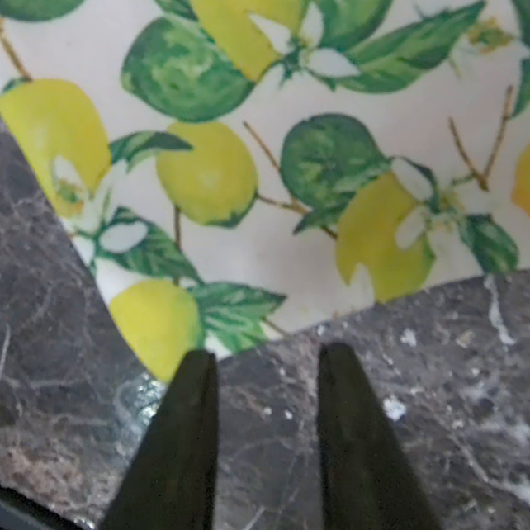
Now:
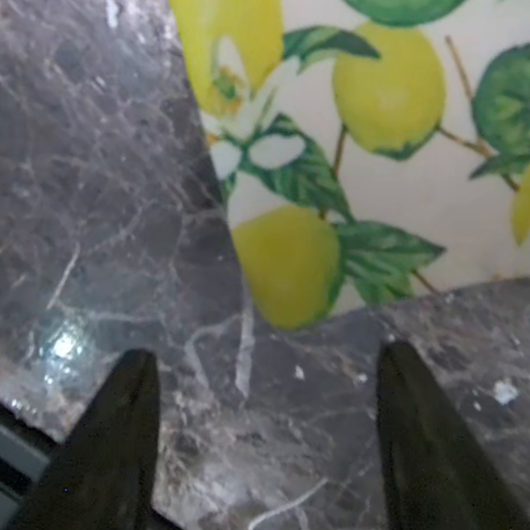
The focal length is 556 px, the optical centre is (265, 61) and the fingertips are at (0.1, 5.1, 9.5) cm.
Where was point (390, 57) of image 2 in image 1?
[202, 146]
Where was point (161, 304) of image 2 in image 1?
[85, 367]
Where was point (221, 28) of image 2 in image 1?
[54, 150]
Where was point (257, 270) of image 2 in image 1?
[132, 337]
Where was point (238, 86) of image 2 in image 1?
[78, 191]
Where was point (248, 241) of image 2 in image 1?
[120, 313]
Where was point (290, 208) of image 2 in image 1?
[148, 281]
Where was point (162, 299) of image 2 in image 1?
[84, 362]
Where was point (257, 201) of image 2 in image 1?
[119, 280]
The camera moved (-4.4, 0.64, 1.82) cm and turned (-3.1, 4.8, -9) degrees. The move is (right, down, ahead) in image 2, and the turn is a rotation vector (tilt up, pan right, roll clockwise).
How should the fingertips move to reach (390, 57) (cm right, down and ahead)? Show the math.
Match in image 1: (202, 146)
Lens distortion: small
Without the rotation = (202, 146) rotated by (3.1, -4.8, 9) degrees = (145, 102)
Disparity in x = 145 − 390 = -245 px
Pixels from centre = 145 − 265 = -120 px
Depth = (focal length × move right − pixels from centre × move ahead) ÷ disparity = (556 × (-4.4) − (-120) × 1.82) ÷ (-245) = (-2446.4 − (-218.4)) ÷ (-245) = -2228 ÷ (-245) = 9.1 cm
Right of the camera = (x − centre x) × depth ÷ focal length = (390 − 265) × 9.1 ÷ 556 = 2.0 cm
Down from the camera = (y − centre y) × depth ÷ focal length = (57 − 61) × 9.1 ÷ 556 = -0.1 cm
From the fingertips = (right, down, depth) − fingertips = (2.0, -0.1, 9.1) − (0.1, 5.1, 9.5) = (1.9, -5.2, -0.4) cm
Would the fingertips close on that exact spot? no
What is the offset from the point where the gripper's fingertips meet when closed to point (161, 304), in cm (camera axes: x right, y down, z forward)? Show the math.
Match in image 1: (85, 367)
Lens distortion: small
Without the rotation = (85, 367) rotated by (3.1, -4.8, 9) degrees = (-7, 303)
Disparity in x = -7 − 161 = -168 px
Pixels from centre = -7 − 265 = -272 px
Depth = (focal length × move right − pixels from centre × move ahead) ÷ disparity = (556 × (-4.4) − (-272) × 1.82) ÷ (-168) = (-2446.4 − (-495.04)) ÷ (-168) = -1951.36 ÷ (-168) = 11.6 cm
Right of the camera ≈ -2.2 cm
Down from the camera ≈ 4.8 cm
From the fingertips = (right, down, depth) − fingertips = (-2.2, 4.8, 11.6) − (0.1, 5.1, 9.5) = (-2.3, -0.3, 2.1) cm
Would the fingertips close on that exact spot? no
